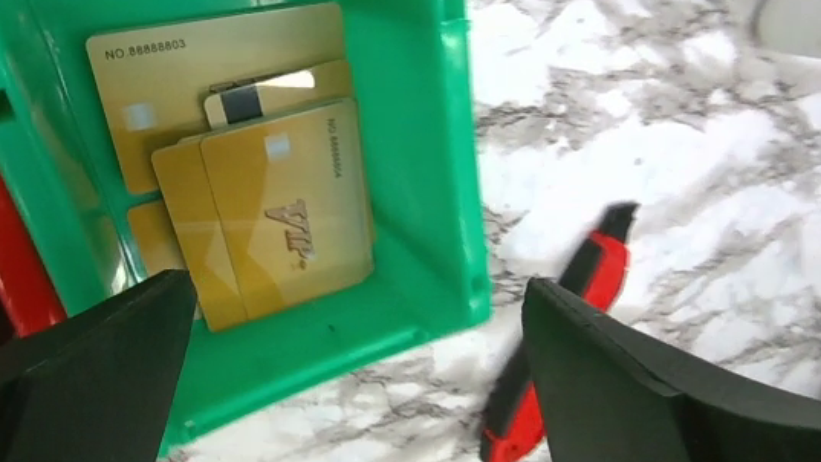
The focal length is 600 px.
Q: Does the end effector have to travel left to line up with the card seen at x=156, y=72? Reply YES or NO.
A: YES
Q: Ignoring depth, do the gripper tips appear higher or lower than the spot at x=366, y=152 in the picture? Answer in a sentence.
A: In the picture, the gripper tips appear lower than the spot at x=366, y=152.
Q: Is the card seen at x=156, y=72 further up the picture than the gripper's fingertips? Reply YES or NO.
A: YES.
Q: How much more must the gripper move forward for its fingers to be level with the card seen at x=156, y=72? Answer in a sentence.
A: Along the tool axis, the card seen at x=156, y=72 sits beyond the tool tip by 8.0 centimeters.
